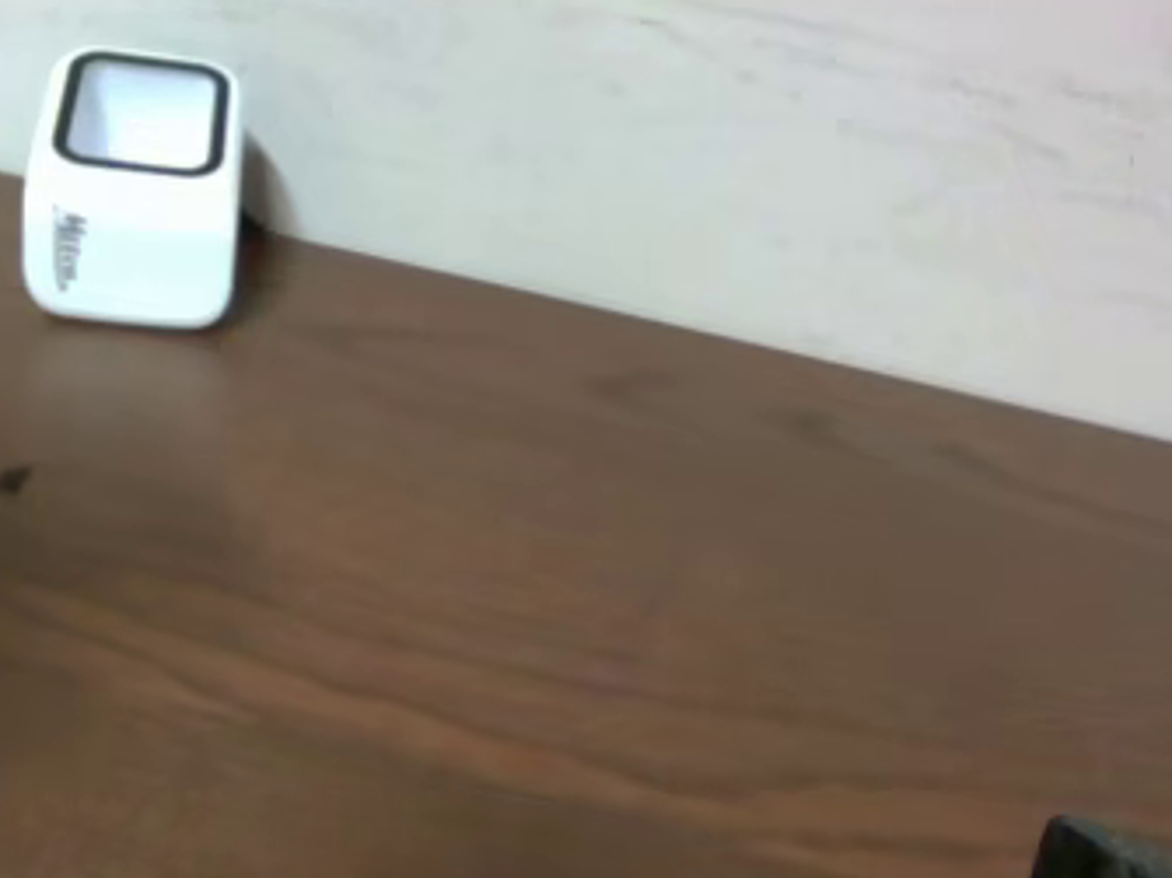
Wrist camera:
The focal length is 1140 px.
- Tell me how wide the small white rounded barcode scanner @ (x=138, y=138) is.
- My estimate is 8.6 centimeters.
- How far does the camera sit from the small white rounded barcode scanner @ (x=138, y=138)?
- Around 49.3 centimeters.
